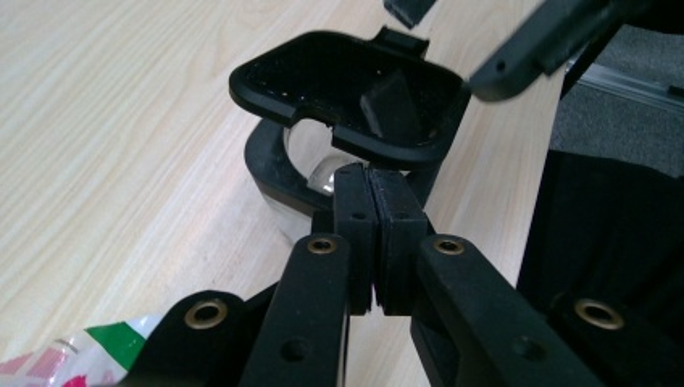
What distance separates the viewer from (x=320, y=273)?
2.61 inches

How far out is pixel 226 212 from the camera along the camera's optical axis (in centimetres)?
21.4

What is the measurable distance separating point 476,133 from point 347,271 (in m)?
0.202

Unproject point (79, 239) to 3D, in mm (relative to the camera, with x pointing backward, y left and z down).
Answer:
(-207, 156, 28)

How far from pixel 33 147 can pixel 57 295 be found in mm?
113

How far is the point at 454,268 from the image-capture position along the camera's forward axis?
2.62 inches

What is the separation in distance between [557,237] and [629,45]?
1.199 meters

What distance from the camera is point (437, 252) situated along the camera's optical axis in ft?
0.234

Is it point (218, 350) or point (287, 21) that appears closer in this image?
point (218, 350)

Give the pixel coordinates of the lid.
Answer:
(347, 97)

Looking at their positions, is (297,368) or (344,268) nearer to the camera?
(297,368)

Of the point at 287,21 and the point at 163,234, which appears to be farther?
the point at 287,21

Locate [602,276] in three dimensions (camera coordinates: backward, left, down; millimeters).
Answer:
(-270, -205, 65)

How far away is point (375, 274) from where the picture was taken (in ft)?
0.275

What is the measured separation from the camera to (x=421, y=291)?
0.074 meters

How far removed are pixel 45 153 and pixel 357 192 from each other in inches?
9.88

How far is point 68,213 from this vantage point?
0.704ft

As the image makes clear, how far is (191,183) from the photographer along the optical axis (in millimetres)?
223
